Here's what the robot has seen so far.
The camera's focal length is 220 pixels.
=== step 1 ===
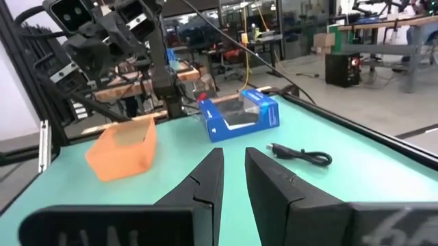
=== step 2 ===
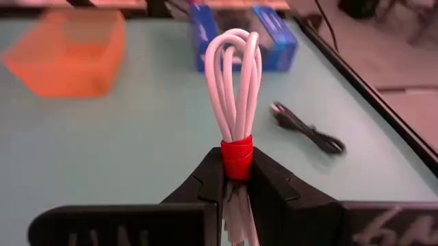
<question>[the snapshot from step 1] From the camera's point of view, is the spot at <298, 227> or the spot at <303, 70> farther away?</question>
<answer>the spot at <303, 70></answer>
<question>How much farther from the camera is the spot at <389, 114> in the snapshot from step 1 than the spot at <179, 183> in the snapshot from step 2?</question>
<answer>1.484 metres</answer>
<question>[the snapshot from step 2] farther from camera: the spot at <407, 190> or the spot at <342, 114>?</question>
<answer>the spot at <342, 114></answer>
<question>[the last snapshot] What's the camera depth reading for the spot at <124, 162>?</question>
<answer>about 0.283 metres</answer>
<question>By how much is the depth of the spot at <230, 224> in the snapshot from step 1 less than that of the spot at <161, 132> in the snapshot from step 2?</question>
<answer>0.056 metres</answer>
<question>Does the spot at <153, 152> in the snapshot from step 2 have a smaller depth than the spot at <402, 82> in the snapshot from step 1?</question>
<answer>yes</answer>
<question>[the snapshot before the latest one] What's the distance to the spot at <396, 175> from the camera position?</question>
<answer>about 0.284 metres</answer>
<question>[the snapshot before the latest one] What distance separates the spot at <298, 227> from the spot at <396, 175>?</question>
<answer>about 0.316 metres</answer>
